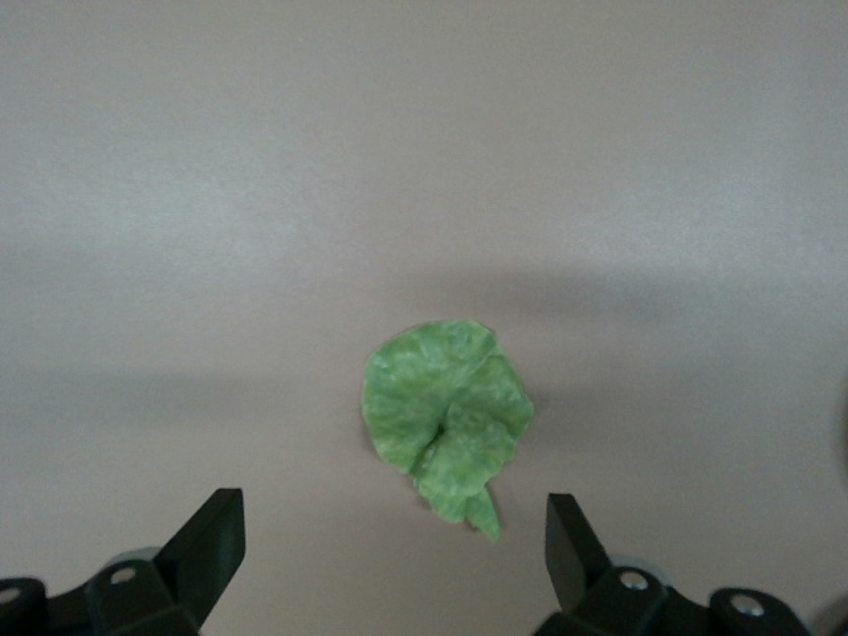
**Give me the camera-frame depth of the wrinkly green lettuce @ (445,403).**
33.7 centimetres

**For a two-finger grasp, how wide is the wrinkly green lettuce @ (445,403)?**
10.7 centimetres

